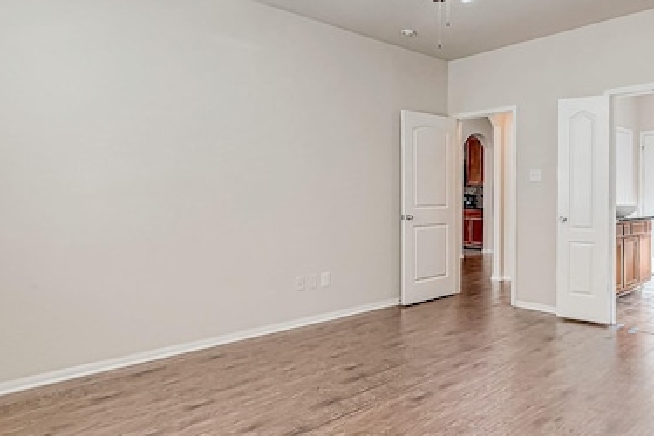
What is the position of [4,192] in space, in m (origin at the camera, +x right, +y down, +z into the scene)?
(-1.94, -0.17, 3.42)

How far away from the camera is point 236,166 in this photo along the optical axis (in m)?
4.30

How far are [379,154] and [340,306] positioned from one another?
164 cm

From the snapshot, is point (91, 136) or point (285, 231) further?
point (285, 231)

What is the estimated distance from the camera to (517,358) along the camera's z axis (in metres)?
3.50

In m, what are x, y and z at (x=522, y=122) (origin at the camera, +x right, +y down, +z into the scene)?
(2.14, -1.04, 4.96)

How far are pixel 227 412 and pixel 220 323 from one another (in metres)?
1.35

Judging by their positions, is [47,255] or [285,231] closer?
[47,255]

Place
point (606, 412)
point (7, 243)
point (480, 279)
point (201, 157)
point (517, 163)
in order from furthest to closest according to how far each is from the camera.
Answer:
point (480, 279)
point (517, 163)
point (201, 157)
point (7, 243)
point (606, 412)

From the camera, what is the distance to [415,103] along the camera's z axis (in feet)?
18.0

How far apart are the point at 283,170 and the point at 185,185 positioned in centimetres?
88

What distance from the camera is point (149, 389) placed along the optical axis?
3405 mm

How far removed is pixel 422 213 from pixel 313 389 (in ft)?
9.06

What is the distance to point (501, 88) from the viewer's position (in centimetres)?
515

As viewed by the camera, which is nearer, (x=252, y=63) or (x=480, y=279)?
(x=252, y=63)

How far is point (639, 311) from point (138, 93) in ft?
16.5

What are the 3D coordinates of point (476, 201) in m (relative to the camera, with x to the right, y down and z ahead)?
(3.23, -0.36, 9.93)

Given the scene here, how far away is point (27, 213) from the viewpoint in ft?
11.5

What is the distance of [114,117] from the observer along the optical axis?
376 centimetres

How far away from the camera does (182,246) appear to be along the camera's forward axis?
4075 mm

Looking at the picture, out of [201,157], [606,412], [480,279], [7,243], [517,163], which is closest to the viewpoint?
[606,412]

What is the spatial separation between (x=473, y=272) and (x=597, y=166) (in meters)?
3.32

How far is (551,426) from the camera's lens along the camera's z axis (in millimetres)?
2461
